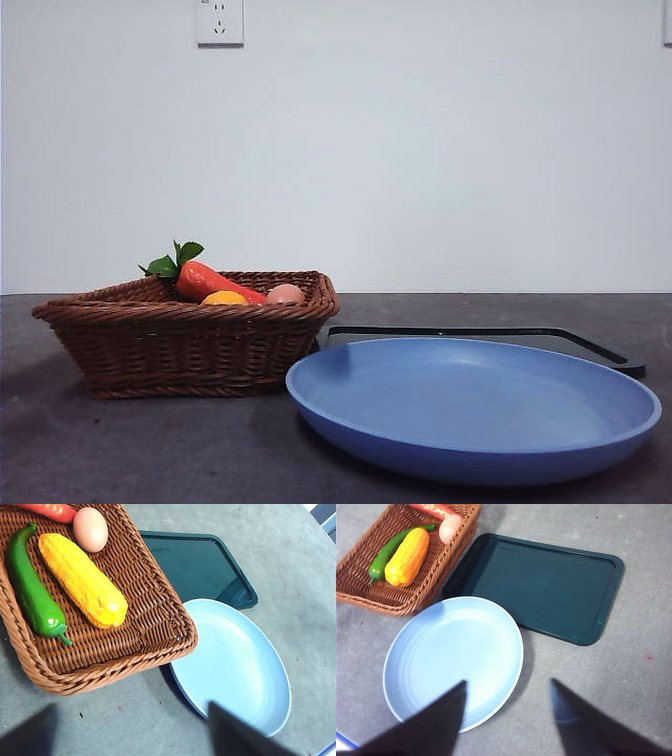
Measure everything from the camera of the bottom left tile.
Input: How far does the camera sit from the desk at x=115, y=745 in inches?
Output: 12.1 in
Input: I need the width of the pink ball at x=90, y=528. (in inches)
Output: 1.7 in
Input: How much is the distance from the pink ball at x=90, y=528 to the desk at x=115, y=745 in inches?
Output: 10.0 in
Input: hey which is further back, the pink ball at x=90, y=528 or the basket at x=173, y=650
Output: the pink ball
